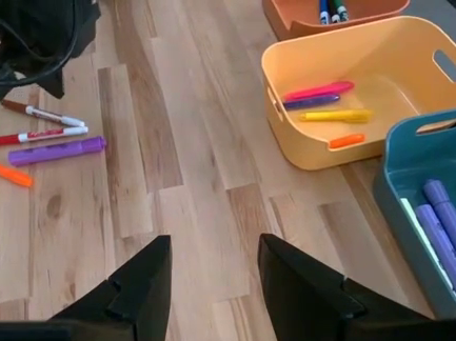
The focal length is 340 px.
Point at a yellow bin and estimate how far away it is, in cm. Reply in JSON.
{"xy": [415, 75], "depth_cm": 41.0}
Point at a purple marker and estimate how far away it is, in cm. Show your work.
Position in the image: (92, 145)
Edge pixels: (8, 159), (105, 143)
Size in the image = √((105 - 8)² + (159 - 143)²) = 98 px
True size ≈ 12.1 cm
Distance = focal length · true size / size in the image = 340 · 12.1 / 98 = 42.0 cm
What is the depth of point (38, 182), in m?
0.418
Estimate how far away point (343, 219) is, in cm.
36.0
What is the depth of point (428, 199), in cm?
35.7
